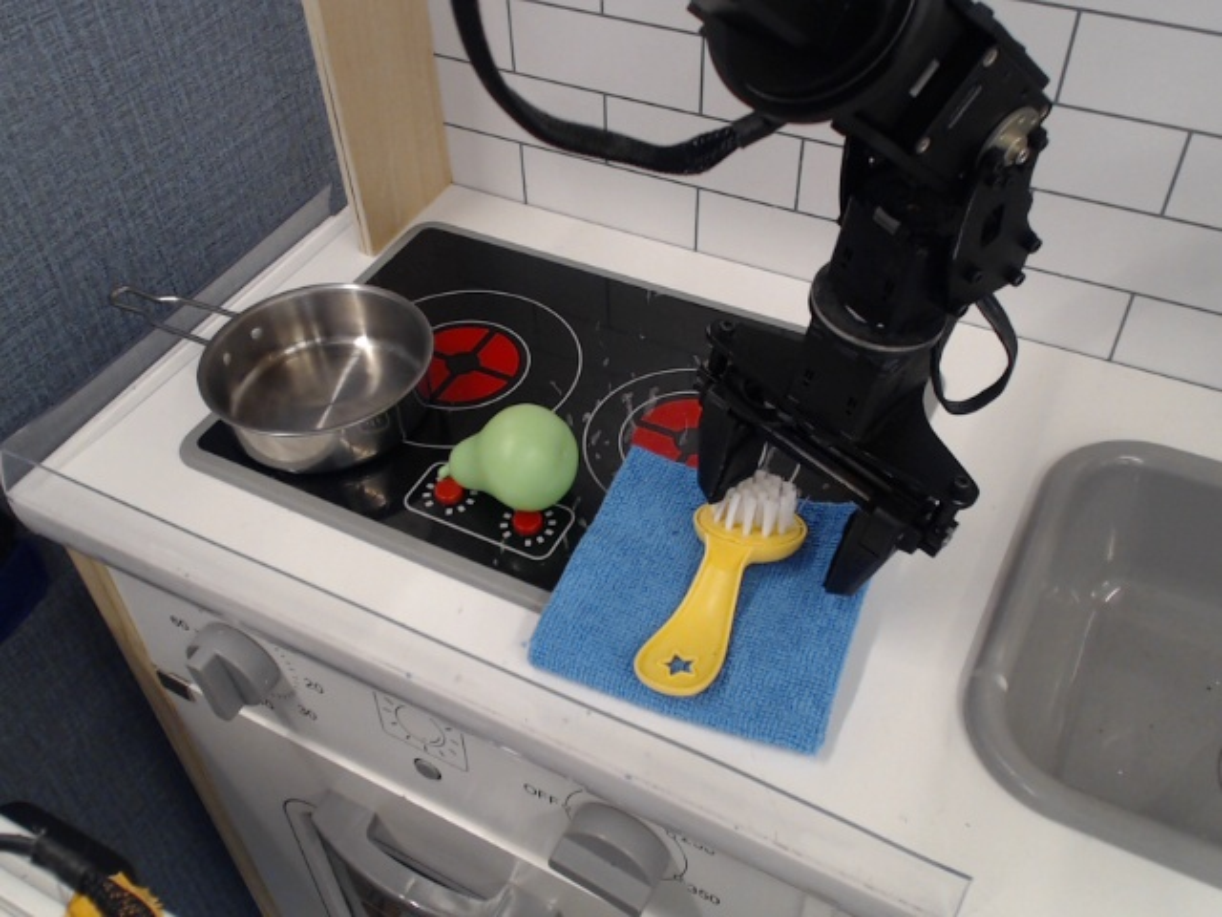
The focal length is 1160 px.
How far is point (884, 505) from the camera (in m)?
0.366
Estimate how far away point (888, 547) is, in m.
0.370
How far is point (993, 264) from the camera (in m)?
0.319
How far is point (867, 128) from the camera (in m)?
0.258
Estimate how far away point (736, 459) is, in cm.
41.4
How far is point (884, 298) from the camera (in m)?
0.323
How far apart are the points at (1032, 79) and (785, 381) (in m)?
0.127
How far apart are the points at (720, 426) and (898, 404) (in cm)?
6.0
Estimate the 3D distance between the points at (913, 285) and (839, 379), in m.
0.045
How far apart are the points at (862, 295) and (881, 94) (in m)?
0.108
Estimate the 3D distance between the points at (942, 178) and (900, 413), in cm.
10.8
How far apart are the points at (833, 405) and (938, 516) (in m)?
0.048
